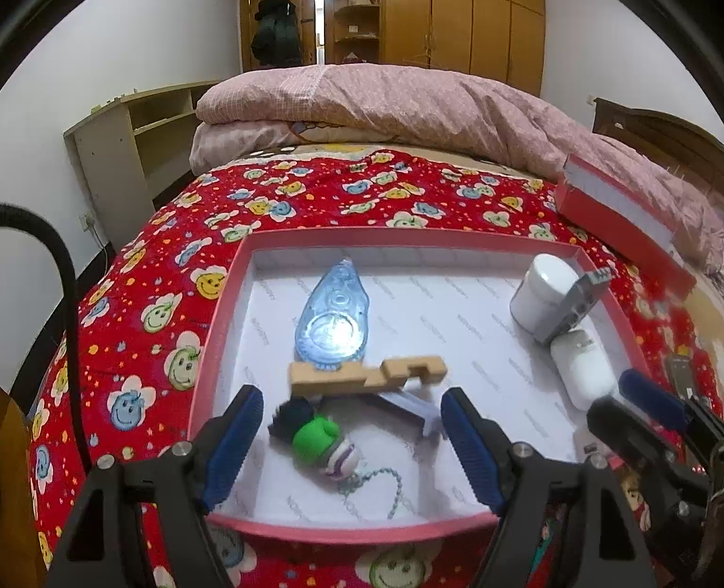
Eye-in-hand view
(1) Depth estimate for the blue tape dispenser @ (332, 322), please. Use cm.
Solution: The depth is 16.4 cm.
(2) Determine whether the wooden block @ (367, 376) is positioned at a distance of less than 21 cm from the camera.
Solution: Yes
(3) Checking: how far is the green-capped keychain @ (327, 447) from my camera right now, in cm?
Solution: About 11.1 cm.
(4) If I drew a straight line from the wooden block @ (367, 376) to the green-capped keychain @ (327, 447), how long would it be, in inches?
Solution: Estimated: 1.4 in.
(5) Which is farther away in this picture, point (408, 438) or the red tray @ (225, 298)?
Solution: It would be the red tray @ (225, 298).
